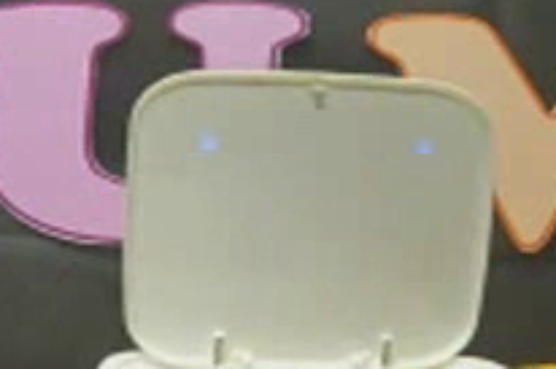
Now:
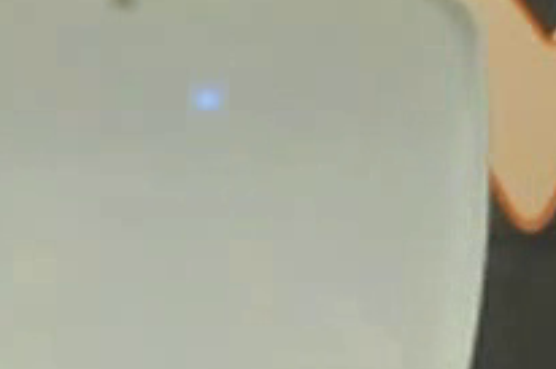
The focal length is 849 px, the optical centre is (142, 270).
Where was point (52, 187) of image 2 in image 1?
[283, 201]
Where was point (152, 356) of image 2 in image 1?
[325, 289]
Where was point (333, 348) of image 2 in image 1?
[414, 289]
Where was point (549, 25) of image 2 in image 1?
[550, 102]
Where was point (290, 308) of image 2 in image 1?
[394, 267]
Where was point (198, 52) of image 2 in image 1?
[357, 138]
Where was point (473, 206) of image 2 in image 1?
[486, 219]
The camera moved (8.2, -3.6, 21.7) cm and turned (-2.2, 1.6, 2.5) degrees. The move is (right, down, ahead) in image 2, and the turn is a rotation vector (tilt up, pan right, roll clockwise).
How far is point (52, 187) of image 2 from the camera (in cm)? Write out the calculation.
Same point in image 1: (283, 201)
Lens distortion: too large to triangulate
Depth ≈ 21.8 cm
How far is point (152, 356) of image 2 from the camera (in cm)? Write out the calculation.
Same point in image 1: (325, 289)
Lens distortion: too large to triangulate
Depth ≈ 22.9 cm
